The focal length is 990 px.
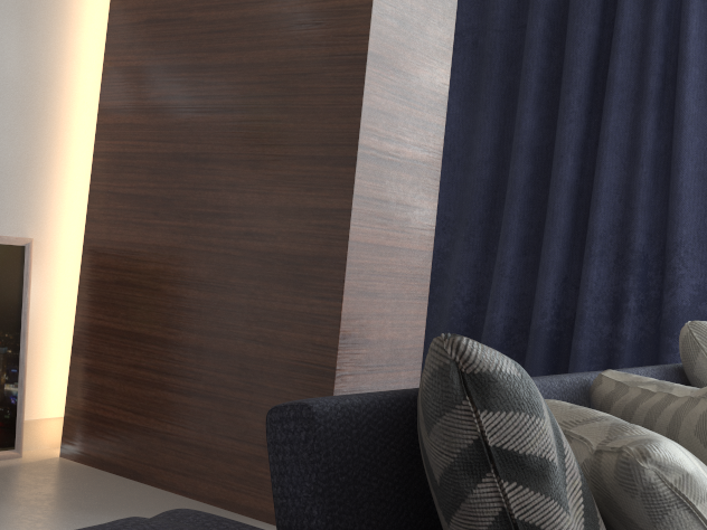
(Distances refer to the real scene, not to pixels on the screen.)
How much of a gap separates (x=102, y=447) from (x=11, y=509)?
1.79 ft

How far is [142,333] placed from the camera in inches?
119

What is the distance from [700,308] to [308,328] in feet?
5.73

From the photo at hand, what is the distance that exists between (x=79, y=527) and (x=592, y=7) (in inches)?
109

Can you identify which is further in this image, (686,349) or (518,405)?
(686,349)

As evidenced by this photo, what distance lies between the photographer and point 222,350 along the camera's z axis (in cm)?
284

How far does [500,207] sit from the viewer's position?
13.8ft

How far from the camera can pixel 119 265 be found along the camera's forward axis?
3.09 meters

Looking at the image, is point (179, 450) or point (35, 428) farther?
point (35, 428)

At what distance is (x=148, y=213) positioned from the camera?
9.95 ft

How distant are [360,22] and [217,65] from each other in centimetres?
51

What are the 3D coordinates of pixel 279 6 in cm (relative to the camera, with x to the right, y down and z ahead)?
(-21, -74, 278)

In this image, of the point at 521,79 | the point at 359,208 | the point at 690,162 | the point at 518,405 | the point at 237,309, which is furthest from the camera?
the point at 521,79

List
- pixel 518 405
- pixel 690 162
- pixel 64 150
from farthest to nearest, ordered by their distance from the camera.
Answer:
pixel 690 162, pixel 64 150, pixel 518 405

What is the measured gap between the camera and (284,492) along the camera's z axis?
0.90 meters

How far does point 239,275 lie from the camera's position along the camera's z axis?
2.81 metres

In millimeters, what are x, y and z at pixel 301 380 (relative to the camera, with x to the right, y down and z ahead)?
(-141, 311, 2673)

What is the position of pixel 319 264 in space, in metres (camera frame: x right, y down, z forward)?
(-0.09, 0.00, 2.66)

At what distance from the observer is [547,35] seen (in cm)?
410

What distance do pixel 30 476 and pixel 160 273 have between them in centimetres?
71

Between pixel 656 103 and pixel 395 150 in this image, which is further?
pixel 656 103

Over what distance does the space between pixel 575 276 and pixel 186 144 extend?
1.81 meters

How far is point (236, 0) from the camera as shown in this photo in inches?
113
